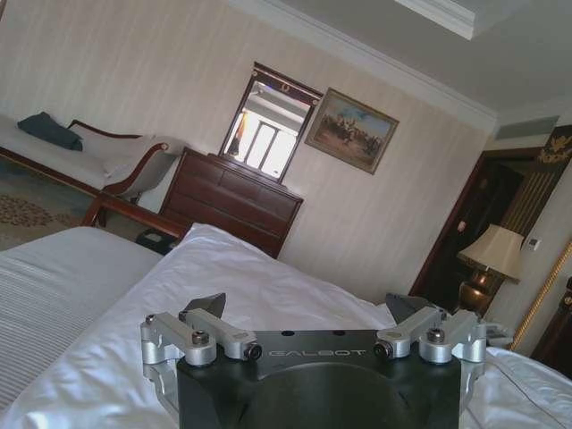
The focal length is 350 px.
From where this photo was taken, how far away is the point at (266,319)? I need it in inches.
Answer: 41.1in
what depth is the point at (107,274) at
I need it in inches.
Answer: 49.6in
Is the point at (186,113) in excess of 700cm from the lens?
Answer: no
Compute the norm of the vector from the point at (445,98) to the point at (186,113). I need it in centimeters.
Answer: 263.4cm
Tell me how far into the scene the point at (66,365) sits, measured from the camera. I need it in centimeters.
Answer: 58.7cm
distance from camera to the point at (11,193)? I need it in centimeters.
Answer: 265.9cm
